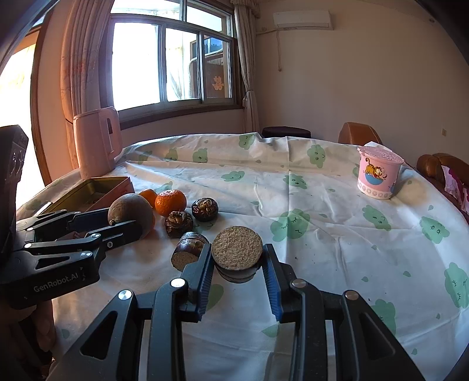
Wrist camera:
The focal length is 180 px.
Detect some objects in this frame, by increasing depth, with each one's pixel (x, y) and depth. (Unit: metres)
- dark dried mushroom: [177, 223]; 0.208 m
- dark dried mushroom: [204, 209]; 0.233 m
- pink paper cup: [379, 168]; 0.243 m
- pink electric kettle: [98, 137]; 0.404 m
- brown leather chair: [353, 133]; 1.043 m
- black round stool: [279, 131]; 1.919 m

